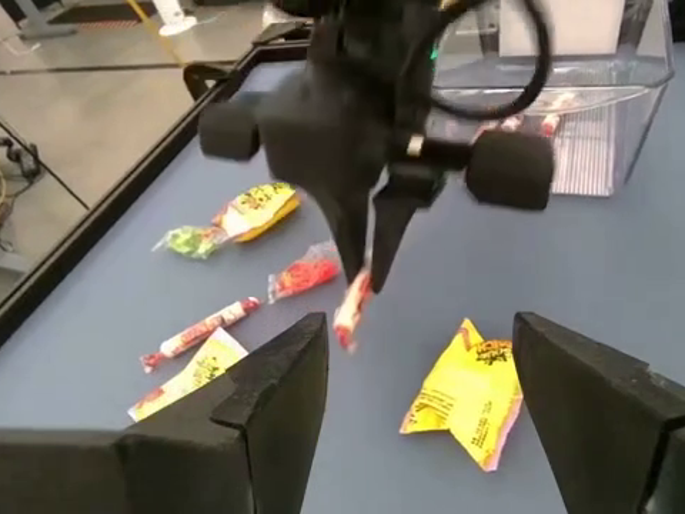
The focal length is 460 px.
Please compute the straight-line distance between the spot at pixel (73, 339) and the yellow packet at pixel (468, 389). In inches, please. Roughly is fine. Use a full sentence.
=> The spot at pixel (73, 339) and the yellow packet at pixel (468, 389) sit about 12in from each other.
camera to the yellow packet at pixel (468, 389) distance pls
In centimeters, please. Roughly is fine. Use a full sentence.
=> Relative to the camera, the yellow packet at pixel (468, 389) sits at a depth of 24cm.
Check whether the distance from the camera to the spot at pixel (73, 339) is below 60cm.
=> Yes.
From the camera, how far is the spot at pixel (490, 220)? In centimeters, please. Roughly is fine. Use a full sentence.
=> The spot at pixel (490, 220) sits 35cm from the camera.
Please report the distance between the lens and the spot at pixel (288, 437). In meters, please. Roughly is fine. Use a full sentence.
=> In this image, the depth of the spot at pixel (288, 437) is roughly 0.08m.
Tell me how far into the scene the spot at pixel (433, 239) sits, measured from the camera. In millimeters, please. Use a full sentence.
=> The spot at pixel (433, 239) is at a depth of 355mm.
